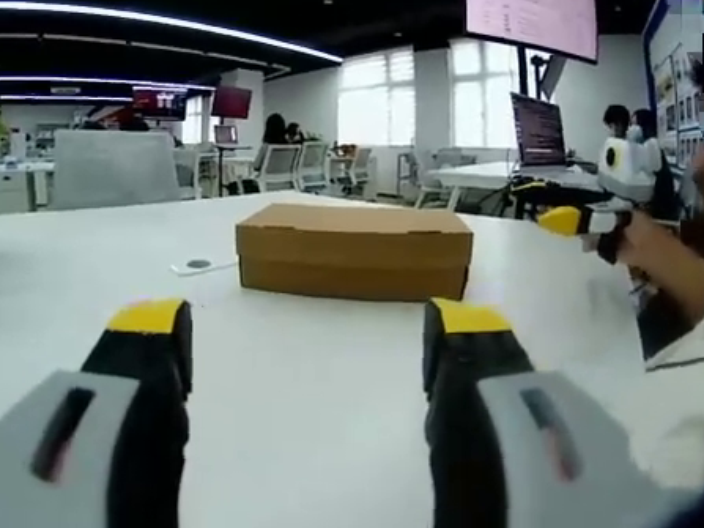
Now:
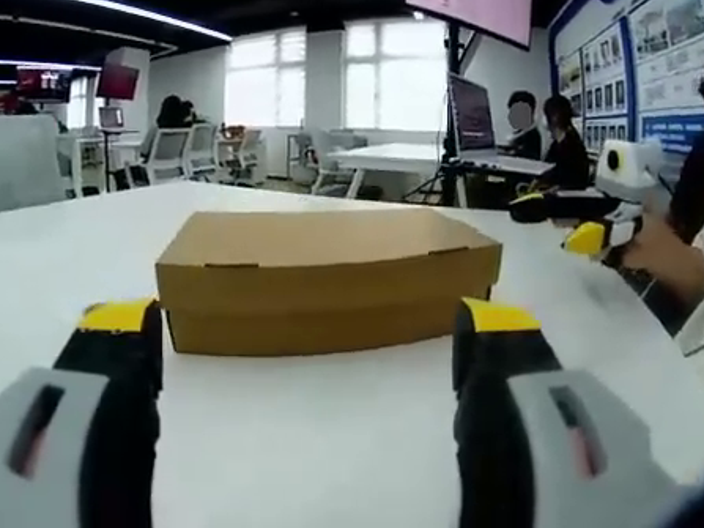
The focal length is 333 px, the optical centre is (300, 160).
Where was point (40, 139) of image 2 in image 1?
[157, 152]
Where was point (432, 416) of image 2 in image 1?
hidden
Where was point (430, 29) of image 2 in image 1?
hidden
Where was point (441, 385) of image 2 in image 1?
hidden
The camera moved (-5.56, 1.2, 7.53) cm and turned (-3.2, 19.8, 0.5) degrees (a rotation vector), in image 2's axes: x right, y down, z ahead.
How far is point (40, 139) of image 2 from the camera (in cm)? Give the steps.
Match in image 1: (157, 152)
Lens distortion: too large to triangulate
Depth ≈ 75.6 cm
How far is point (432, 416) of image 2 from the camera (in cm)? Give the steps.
Match in image 1: hidden, so can't triangulate
Depth ≈ 16.9 cm
